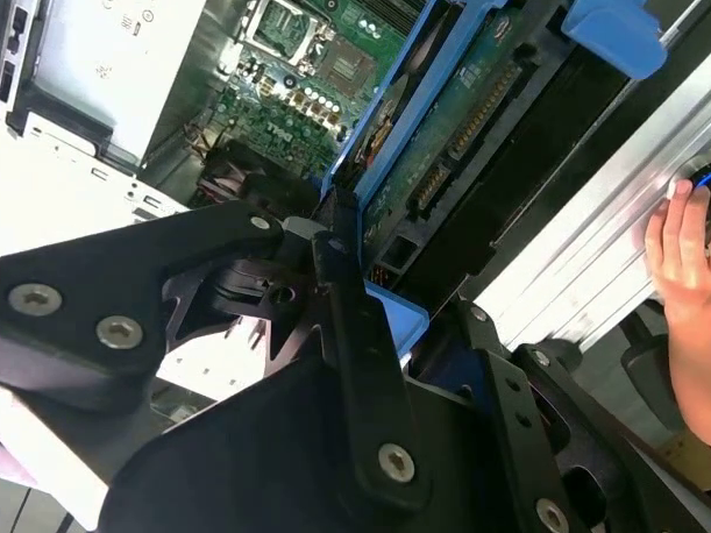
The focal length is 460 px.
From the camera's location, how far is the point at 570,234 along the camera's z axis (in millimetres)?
519

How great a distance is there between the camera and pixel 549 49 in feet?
0.316

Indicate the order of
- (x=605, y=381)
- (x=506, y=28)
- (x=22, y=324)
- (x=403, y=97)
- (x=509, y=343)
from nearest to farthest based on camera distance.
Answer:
(x=22, y=324) → (x=506, y=28) → (x=403, y=97) → (x=509, y=343) → (x=605, y=381)

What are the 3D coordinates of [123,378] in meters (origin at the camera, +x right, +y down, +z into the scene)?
(-0.032, 0.015, 0.063)

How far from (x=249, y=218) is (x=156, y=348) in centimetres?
4.7

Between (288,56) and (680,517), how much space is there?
413 mm

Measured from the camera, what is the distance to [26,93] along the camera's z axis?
11.33 inches

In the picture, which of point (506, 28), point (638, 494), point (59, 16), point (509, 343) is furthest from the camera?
point (509, 343)

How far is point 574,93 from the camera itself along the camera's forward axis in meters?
0.099

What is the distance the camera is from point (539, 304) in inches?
22.49

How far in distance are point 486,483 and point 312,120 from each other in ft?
1.331

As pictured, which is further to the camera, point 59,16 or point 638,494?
point 59,16

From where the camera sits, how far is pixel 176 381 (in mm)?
657

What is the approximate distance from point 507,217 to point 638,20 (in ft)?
0.154

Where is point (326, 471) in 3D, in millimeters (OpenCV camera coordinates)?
(-4, 29, 65)

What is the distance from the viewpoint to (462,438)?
0.084 meters

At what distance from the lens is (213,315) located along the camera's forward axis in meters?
0.103

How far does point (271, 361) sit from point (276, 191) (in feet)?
0.929

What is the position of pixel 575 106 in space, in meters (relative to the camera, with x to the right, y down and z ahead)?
(0.048, -0.035, 0.100)

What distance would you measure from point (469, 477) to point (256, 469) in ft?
0.118

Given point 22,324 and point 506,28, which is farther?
point 506,28

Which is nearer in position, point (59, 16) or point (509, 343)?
point (59, 16)

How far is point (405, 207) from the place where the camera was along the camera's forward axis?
119mm
